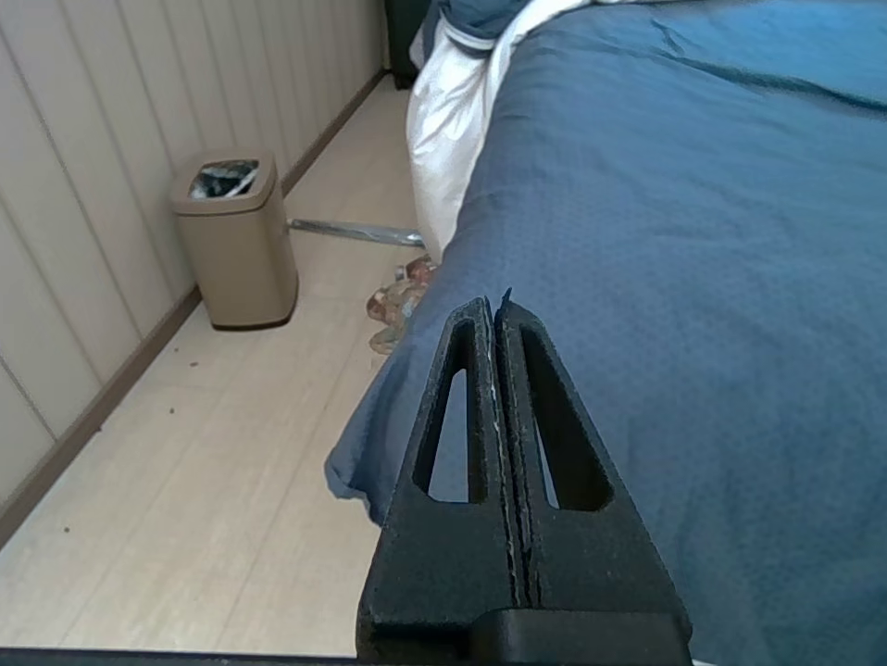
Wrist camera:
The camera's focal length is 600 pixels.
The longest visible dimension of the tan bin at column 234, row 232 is 31.2 cm.
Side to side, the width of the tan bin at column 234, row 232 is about 16.8 cm.
